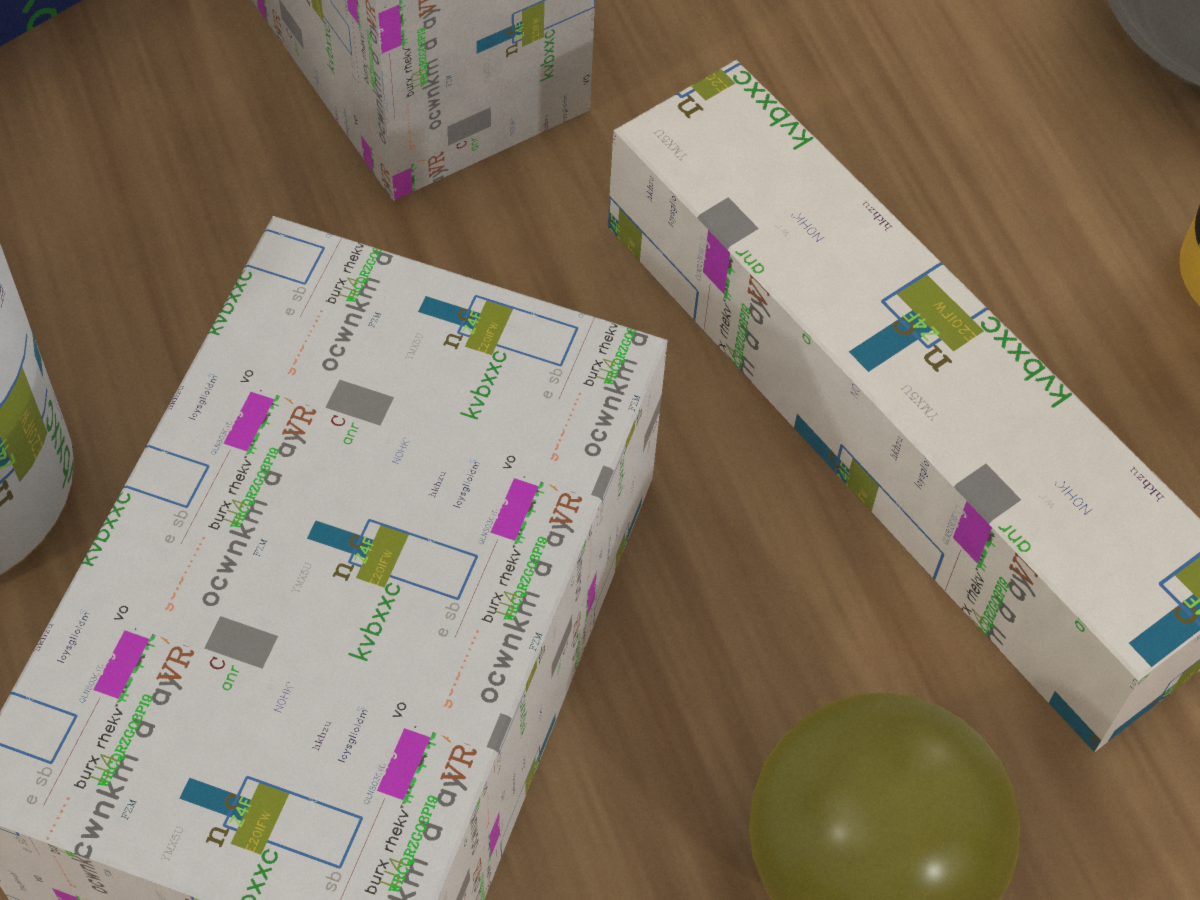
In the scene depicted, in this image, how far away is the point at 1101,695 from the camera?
46.5cm

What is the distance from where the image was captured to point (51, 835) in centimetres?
39.9

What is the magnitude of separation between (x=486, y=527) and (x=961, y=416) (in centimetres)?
11.8

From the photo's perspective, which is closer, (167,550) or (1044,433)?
(167,550)

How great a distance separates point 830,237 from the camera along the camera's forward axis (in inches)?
19.85

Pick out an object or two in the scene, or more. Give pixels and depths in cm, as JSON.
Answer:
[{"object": "box", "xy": [917, 399], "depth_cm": 48.2}]

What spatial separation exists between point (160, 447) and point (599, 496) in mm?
94

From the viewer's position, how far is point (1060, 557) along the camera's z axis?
1.515 feet

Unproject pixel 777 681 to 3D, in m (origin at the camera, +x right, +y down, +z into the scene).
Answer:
(0.042, 0.054, 0.490)

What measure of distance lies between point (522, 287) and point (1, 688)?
16.5 cm

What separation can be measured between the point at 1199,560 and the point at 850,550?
85mm

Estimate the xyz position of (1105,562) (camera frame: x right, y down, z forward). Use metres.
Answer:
(0.112, 0.025, 0.461)

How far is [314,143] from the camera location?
56.7 cm

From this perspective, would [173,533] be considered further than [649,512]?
No

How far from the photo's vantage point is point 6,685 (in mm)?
483

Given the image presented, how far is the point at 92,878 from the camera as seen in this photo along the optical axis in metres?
0.41

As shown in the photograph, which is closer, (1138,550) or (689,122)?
(1138,550)

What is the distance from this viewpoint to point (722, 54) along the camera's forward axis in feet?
1.93
